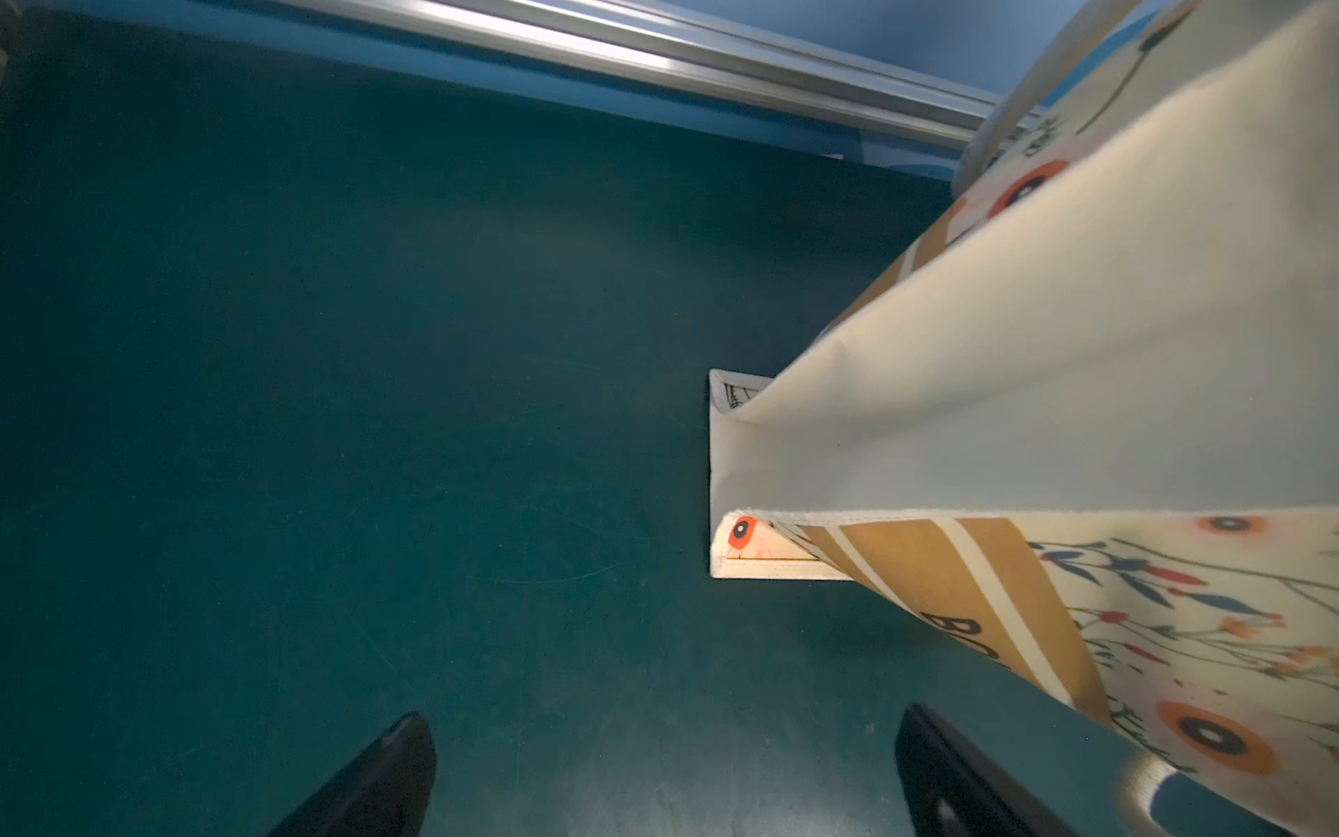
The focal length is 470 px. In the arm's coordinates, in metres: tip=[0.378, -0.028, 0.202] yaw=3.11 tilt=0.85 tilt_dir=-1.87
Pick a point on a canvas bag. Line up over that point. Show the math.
Canvas bag: at (997, 513)
Spot straight below the gripper: (567, 649)
Gap right in the image: about 0.128 m
Gap up in the image: about 0.047 m
Image right, in the arm's axes = (cos(yaw), sin(yaw)) = (cos(3.11), sin(3.11)) = (-1.000, 0.032)
Image up, in the arm's axes = (-sin(yaw), cos(yaw)) = (-0.032, -1.000)
Move = gap right * image right + gap up * image up = 0.128 * (-1.000, 0.032) + 0.047 * (-0.032, -1.000) = (-0.130, -0.043) m
New position = tip + move = (0.378, -0.028) + (-0.130, -0.043) = (0.248, -0.071) m
Distance to move = sqrt((-0.130)^2 + (-0.043)^2) = 0.137 m
Lined up to begin with (within 0.02 m)? 0.137 >= 0.02, so no
